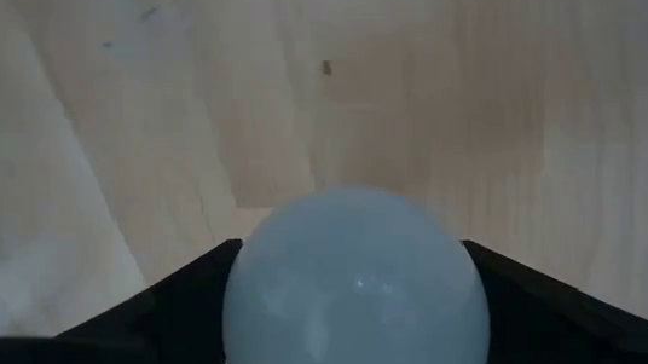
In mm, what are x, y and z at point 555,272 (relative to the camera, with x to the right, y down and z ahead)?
(92, 36, 159)

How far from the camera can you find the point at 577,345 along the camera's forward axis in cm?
6.3

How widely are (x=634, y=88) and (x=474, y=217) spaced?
0.065 metres

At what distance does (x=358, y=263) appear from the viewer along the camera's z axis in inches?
2.92

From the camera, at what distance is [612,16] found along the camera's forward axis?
0.383 feet

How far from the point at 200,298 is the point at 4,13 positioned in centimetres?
19.6

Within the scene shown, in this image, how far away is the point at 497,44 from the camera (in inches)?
5.05

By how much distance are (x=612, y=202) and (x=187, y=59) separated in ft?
0.559

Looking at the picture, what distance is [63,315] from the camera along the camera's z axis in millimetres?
293

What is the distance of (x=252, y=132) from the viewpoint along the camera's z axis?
0.558 feet

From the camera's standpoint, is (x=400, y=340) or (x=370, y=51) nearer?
(x=400, y=340)

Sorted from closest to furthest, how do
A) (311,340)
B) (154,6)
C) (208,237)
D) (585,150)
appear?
(311,340) → (585,150) → (154,6) → (208,237)

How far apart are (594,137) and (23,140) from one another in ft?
0.902

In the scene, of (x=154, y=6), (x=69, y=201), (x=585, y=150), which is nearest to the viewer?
(x=585, y=150)

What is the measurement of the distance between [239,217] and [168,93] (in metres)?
0.067

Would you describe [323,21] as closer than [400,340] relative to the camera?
No

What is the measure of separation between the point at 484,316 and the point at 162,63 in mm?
155

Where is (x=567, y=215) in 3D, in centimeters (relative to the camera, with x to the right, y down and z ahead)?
(9.0, 1.2, 14.7)

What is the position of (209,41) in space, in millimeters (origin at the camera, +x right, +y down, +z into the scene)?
(-46, -57, 157)

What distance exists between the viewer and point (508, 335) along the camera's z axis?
8.1cm

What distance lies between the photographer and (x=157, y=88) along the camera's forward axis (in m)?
0.174

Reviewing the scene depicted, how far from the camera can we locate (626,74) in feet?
0.401
